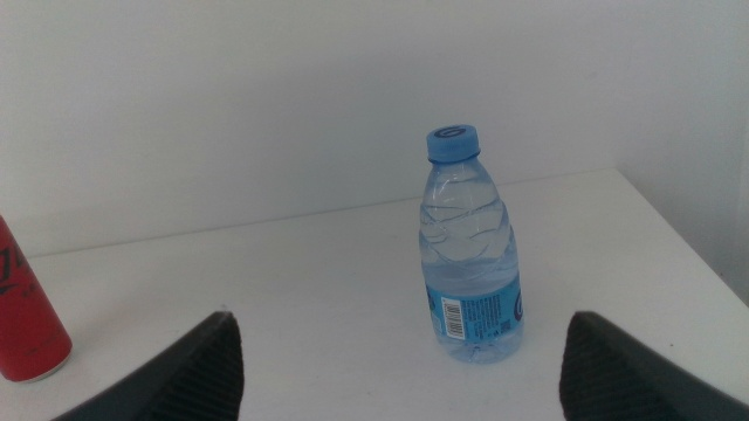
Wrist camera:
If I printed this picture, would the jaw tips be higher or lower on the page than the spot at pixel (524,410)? Higher
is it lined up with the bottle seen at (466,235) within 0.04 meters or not No
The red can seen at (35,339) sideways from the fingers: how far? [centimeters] 29.4 centimeters left
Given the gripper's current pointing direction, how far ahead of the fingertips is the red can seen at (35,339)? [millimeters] 281 millimeters
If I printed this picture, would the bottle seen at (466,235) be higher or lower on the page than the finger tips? Higher
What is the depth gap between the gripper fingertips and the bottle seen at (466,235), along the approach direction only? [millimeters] 204 millimeters
